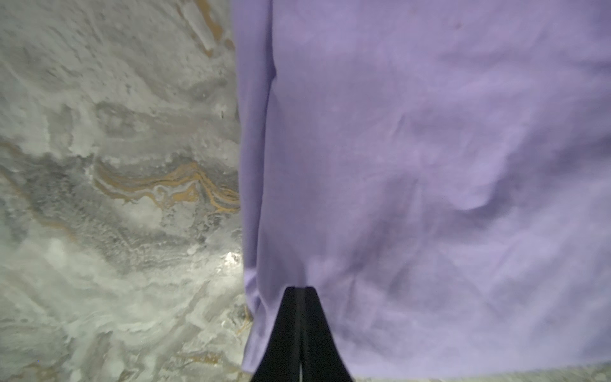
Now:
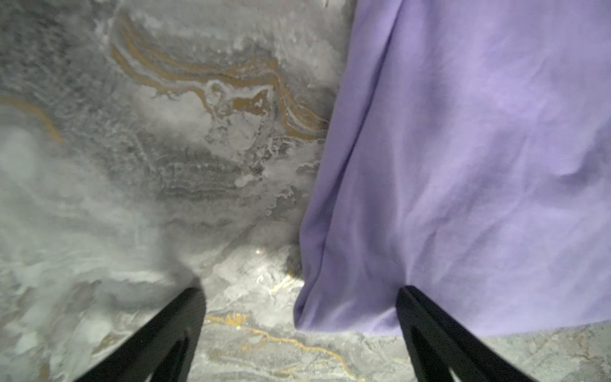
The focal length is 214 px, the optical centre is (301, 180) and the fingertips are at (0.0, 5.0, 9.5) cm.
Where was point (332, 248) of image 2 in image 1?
[264, 298]
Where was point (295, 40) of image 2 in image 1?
[206, 146]
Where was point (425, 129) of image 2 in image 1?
[310, 195]
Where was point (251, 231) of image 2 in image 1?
[208, 286]
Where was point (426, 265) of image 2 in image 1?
[354, 313]
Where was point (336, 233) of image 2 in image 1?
[265, 285]
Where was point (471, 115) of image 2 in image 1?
[351, 175]
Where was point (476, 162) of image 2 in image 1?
[376, 210]
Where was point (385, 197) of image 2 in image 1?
[295, 252]
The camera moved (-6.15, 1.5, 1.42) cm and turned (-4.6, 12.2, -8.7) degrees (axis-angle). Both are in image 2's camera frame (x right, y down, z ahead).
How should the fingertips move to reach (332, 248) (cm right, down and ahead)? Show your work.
Match in image 1: (264, 298)
Lens distortion: small
With the camera's turn undone = (264, 298) rotated by (4.6, -12.2, 8.7) degrees = (200, 273)
Disparity in x = 200 - 332 = -132 px
Pixels from centre = 200 - 301 = -101 px
Depth = (focal length · move right - pixels from centre · move ahead) / disparity = (214 · (-6.15) - (-101) · 1.42) / (-132) = (-1316.1 - (-143.42)) / (-132) = -1172.68 / (-132) = 8.9 cm
Right of the camera = (x - centre x) · depth / focal length = (332 - 301) · 8.9 / 214 = 1.3 cm
Down from the camera = (y - centre y) · depth / focal length = (248 - 180) · 8.9 / 214 = 2.8 cm
From the fingertips = (right, down, depth) - fingertips = (1.3, 2.8, 8.9) - (0.0, 5.0, 9.5) = (1.3, -2.2, -0.6) cm
Would closing now pinch that exact spot? no
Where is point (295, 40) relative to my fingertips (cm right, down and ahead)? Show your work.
Match in image 1: (206, 146)
Lens distortion: small
With the camera's turn undone = (206, 146) rotated by (4.6, -12.2, 8.7) degrees = (151, 102)
Disparity in x = 151 - 295 = -144 px
Pixels from centre = 151 - 301 = -150 px
Depth = (focal length · move right - pixels from centre · move ahead) / disparity = (214 · (-6.15) - (-150) · 1.42) / (-144) = (-1316.1 - (-213)) / (-144) = -1103.1 / (-144) = 7.7 cm
Right of the camera ≈ -0.2 cm
Down from the camera ≈ -4.7 cm
From the fingertips = (right, down, depth) - fingertips = (-0.2, -4.7, 7.7) - (0.0, 5.0, 9.5) = (-0.2, -9.7, -1.8) cm
Would closing now pinch that exact spot? no
